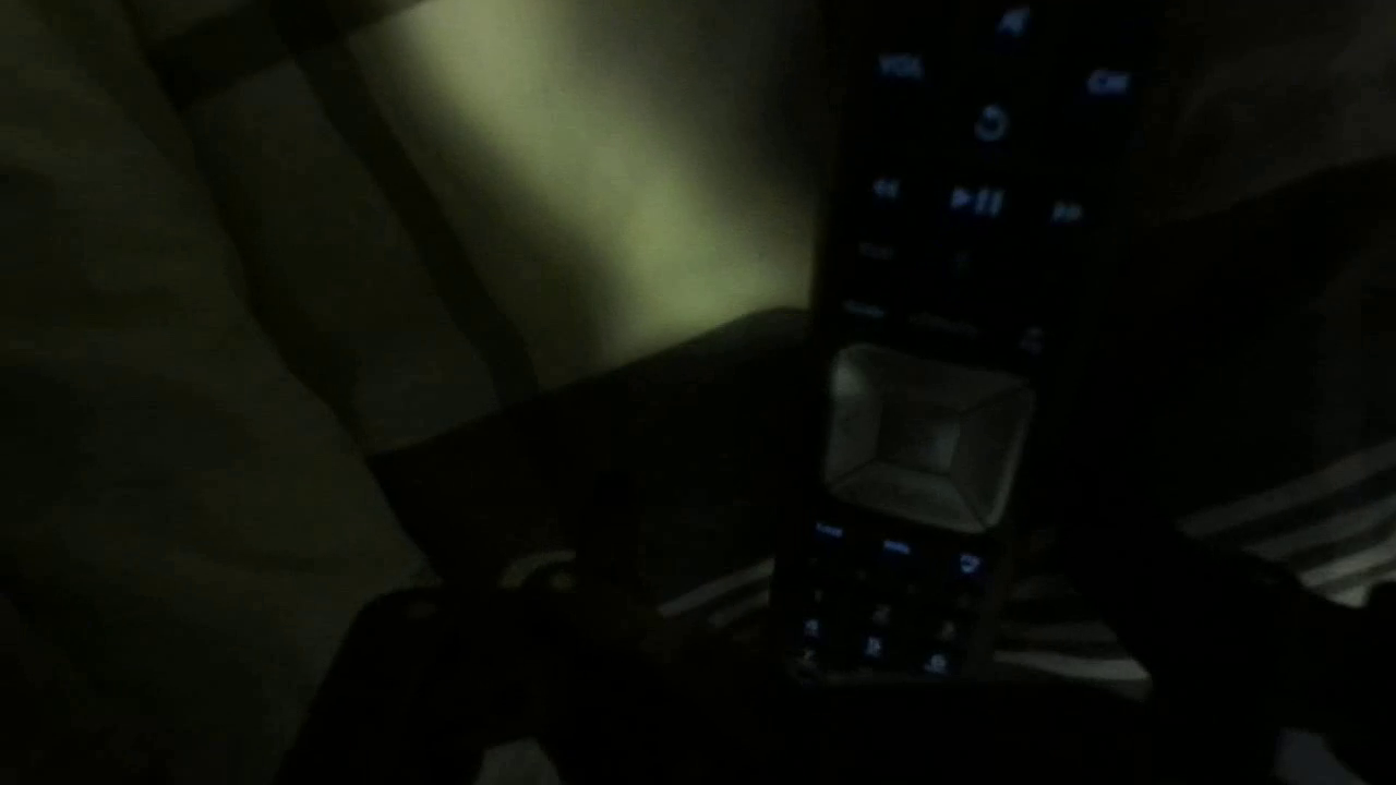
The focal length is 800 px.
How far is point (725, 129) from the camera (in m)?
0.134
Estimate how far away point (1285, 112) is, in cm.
12.1
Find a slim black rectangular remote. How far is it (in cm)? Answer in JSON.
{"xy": [996, 85], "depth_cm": 10.8}
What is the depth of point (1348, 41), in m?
0.116
